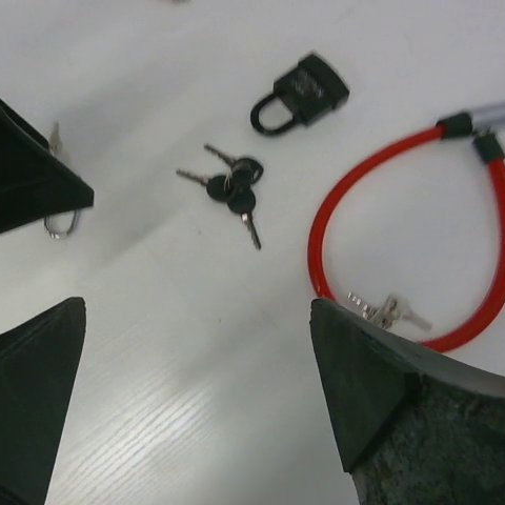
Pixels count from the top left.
Seen from the wrist camera, the black padlock is offset from the fingertips by 10.2 centimeters right.
Seen from the wrist camera, the black-headed key at (243, 202) is offset from the fingertips by 4.0 centimeters right.
Along where the gripper points, the separation between its tips and the black-headed key at (243, 202) is 19.5 centimeters.
